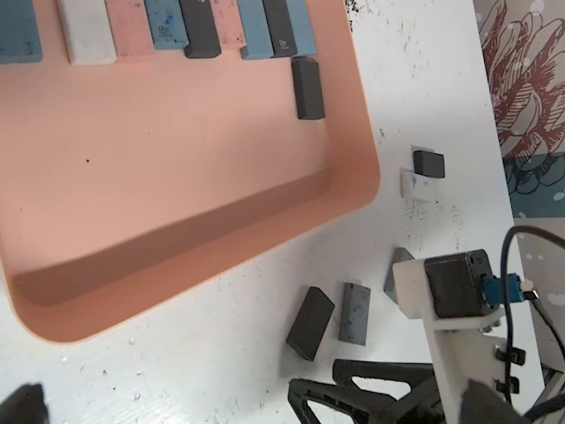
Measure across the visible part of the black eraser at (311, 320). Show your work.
Actual size: about 4.7 cm
Opposite edges: (297, 353), (323, 293)
Size in pixels = sqrt((323 - 297)^2 + (353 - 293)^2) = 65 px
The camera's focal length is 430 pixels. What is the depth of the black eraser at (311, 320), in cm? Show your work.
Distance from the camera = focal length * actual size / size in pixels = 430 * 4.7 / 65 = 31.1 cm
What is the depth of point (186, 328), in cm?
26.8
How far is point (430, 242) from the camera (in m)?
0.453
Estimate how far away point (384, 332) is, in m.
0.387
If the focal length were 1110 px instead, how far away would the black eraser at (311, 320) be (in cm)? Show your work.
Distance from the camera = focal length * actual size / size in pixels = 1110 * 4.7 / 65 = 80.3 cm
